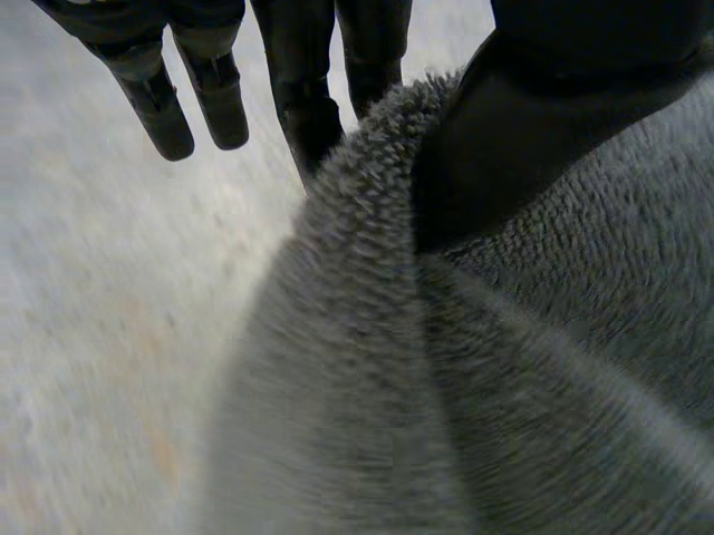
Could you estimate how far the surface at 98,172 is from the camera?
65.4 centimetres.

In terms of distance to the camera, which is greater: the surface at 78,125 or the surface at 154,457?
The surface at 78,125.

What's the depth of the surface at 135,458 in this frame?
50.1 centimetres.

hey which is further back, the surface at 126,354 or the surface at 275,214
The surface at 275,214.

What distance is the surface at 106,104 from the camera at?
70.3 centimetres.

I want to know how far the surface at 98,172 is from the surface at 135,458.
41.9 centimetres.

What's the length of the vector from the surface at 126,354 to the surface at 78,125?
39.0 centimetres.

